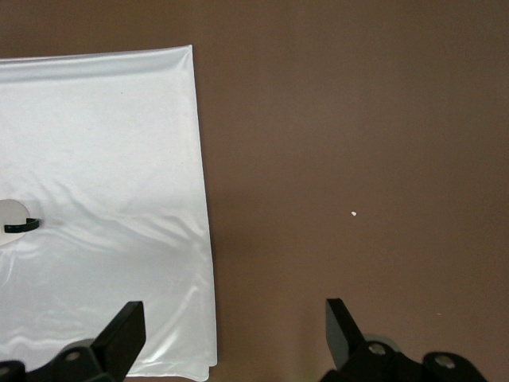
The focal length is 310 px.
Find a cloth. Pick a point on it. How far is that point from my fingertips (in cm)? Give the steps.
Where the fingertips would meet: at (236, 304), depth ≈ 16.4 cm
Cloth: at (101, 154), depth ≈ 62.7 cm
Ahead = object depth − fingertip depth = 62.7 − 16.4 = 46.3 cm
Right of the fingertips ≈ -30.7 cm
Down from the fingertips ≈ -13.7 cm
Total distance = √(ahead² + right² + down²) = √(46.3² + (-30.7)² + (-13.7)²) = 57.2 cm
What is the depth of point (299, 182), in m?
0.63
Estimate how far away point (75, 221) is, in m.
0.65
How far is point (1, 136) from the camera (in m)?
0.62
